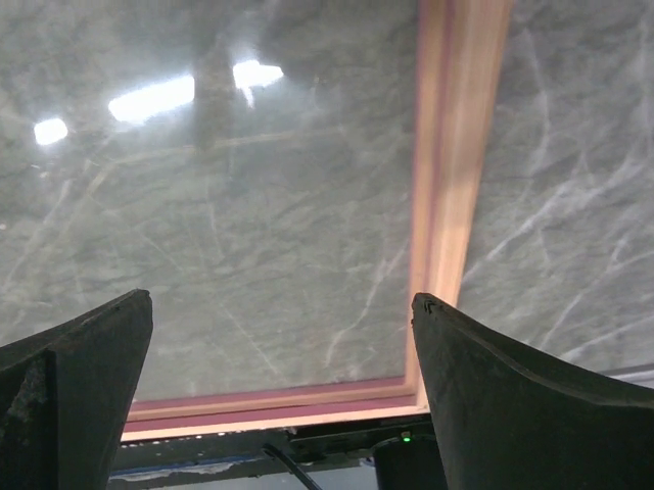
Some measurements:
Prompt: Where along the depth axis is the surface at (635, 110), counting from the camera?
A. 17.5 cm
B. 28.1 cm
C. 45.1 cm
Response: A

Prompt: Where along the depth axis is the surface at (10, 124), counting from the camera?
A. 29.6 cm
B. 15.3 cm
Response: B

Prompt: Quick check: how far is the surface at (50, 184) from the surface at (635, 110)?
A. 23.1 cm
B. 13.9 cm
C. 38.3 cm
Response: A

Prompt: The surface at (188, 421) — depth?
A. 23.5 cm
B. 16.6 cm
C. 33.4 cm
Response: C

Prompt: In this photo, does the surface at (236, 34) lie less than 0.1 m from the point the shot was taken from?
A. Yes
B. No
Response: B

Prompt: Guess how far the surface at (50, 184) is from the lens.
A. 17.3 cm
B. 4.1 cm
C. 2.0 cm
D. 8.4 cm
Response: A

